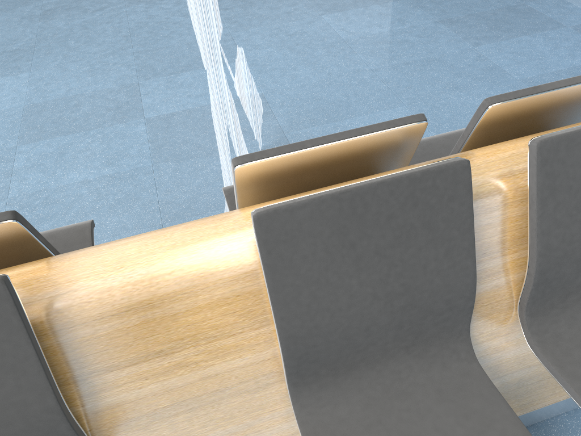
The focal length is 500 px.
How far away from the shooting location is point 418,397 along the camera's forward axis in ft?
4.06

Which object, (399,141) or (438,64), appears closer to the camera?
(399,141)

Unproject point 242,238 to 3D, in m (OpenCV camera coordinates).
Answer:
(-0.11, 0.05, 1.12)

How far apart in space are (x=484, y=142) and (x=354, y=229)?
59 centimetres

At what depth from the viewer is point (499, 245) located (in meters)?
1.27

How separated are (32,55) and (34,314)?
3.45m

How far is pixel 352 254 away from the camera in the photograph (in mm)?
1092

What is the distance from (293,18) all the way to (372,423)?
11.4 ft

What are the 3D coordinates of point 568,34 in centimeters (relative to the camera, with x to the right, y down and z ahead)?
(190, -125, 344)

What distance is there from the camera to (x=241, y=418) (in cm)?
126

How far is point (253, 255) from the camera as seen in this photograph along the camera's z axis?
1.12 m

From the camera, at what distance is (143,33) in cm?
398

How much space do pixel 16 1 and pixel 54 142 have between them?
2713 millimetres

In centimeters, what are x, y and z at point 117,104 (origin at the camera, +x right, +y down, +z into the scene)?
(-109, -72, 318)

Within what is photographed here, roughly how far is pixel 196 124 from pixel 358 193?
81.7 inches

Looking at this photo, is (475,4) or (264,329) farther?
(475,4)

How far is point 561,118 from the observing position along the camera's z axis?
1440 millimetres

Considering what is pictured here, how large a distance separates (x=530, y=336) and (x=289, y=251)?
2.42ft

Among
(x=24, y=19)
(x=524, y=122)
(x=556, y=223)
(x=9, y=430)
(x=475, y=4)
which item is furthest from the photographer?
(x=24, y=19)

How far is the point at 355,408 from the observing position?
1229 millimetres

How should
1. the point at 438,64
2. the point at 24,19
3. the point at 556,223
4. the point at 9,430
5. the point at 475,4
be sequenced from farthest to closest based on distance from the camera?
the point at 24,19, the point at 475,4, the point at 438,64, the point at 556,223, the point at 9,430

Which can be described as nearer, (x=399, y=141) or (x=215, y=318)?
(x=215, y=318)

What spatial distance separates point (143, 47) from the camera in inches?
149
